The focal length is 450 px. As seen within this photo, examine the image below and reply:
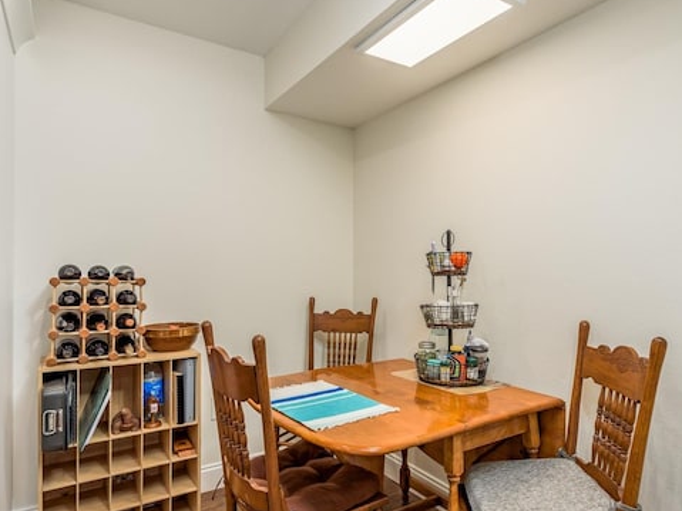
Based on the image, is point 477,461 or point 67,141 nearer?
point 477,461

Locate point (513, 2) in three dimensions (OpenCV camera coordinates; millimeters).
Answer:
(675, -988, 1766)

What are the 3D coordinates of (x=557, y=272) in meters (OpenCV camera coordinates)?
(0.95, 0.08, 1.93)

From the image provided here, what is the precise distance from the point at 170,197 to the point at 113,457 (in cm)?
141

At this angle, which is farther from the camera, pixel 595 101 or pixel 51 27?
pixel 51 27

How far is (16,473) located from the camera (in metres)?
2.22

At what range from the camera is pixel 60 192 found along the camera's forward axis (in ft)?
7.74

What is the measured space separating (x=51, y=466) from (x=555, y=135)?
2809 millimetres

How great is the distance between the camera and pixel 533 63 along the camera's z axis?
2.06m

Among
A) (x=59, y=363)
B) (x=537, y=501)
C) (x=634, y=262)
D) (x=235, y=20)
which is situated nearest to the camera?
(x=537, y=501)

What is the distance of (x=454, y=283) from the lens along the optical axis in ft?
7.86

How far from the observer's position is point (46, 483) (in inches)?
80.3

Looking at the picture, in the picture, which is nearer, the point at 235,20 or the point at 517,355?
the point at 517,355

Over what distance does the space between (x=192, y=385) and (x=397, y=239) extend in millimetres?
1481

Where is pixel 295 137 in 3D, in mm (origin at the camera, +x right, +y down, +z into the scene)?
(-306, -803, 3114)

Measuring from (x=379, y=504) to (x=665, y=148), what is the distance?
1630 mm

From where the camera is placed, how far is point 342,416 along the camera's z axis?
1.55 meters

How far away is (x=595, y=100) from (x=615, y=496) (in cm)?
147

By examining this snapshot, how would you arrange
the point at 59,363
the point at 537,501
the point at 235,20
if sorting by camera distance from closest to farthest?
the point at 537,501 < the point at 59,363 < the point at 235,20

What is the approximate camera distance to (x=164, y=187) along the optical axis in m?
2.63

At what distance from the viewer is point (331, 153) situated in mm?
3262

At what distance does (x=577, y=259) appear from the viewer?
6.09 ft

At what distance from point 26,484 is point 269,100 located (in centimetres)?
248
